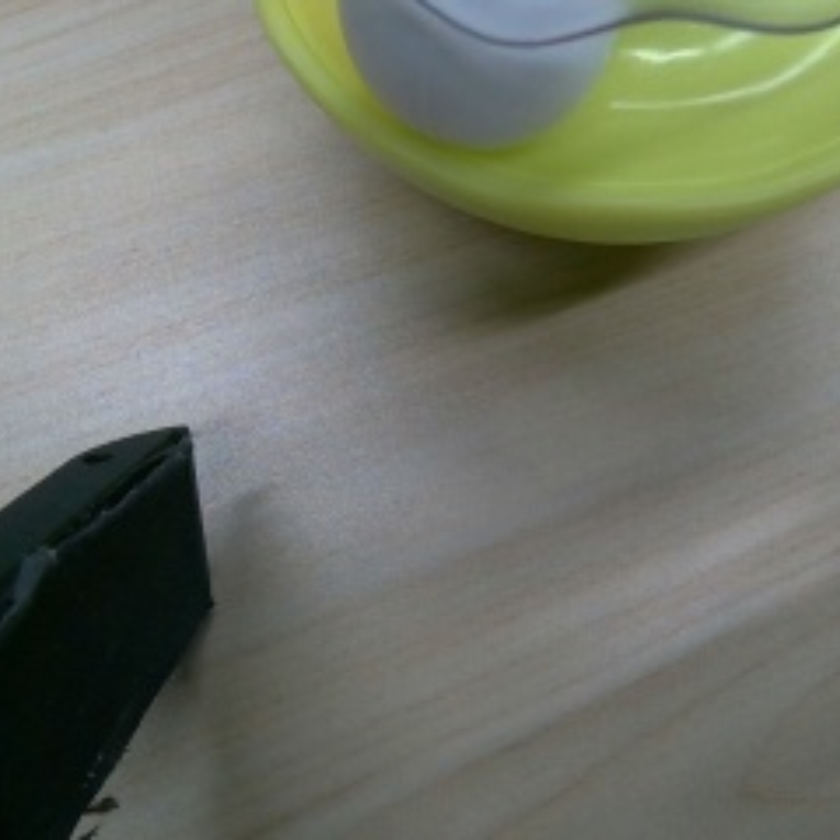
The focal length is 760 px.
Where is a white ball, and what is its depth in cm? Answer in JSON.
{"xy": [477, 92], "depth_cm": 6.2}
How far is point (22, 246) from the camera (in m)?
0.11
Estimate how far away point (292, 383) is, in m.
0.10
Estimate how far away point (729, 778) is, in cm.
9.1
